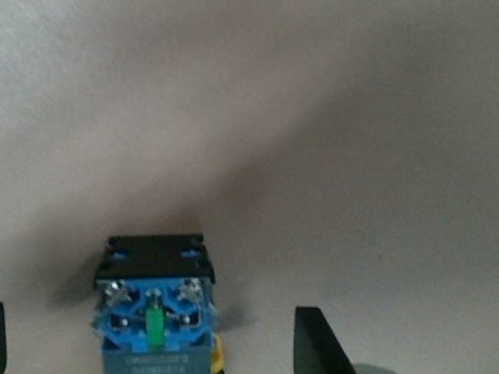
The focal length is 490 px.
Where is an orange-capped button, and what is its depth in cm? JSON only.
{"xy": [155, 327], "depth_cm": 14.3}
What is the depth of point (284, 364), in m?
0.182
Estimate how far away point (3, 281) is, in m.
0.170
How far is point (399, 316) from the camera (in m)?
0.178
